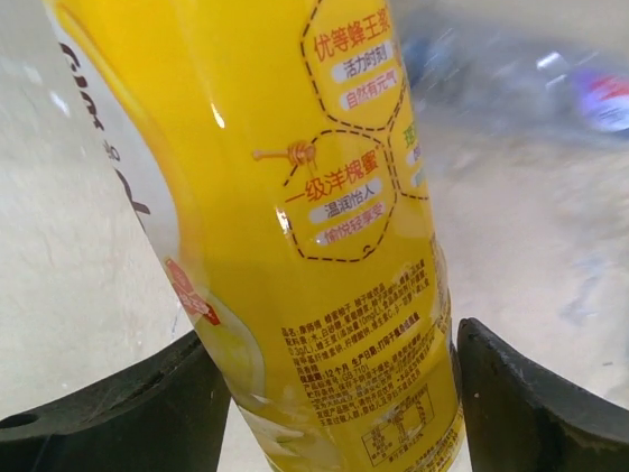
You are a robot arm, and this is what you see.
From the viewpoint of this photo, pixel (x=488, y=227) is 30.8 cm away.
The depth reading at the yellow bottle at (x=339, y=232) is 8.4 cm.
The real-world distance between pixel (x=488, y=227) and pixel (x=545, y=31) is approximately 12.7 cm.
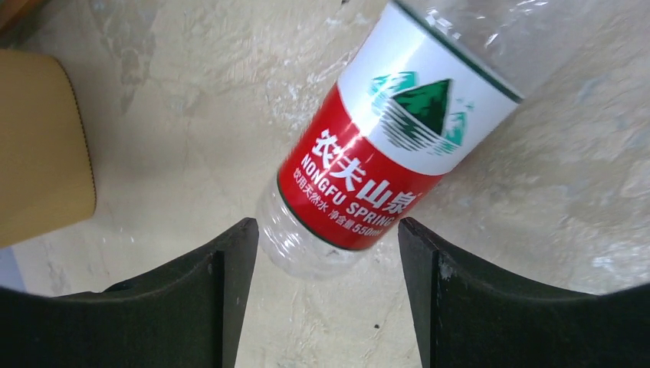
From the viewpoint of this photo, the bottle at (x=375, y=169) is 12.3 cm away.
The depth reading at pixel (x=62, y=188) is 35.3 cm.
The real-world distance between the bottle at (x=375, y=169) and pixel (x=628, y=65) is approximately 10.5 cm.
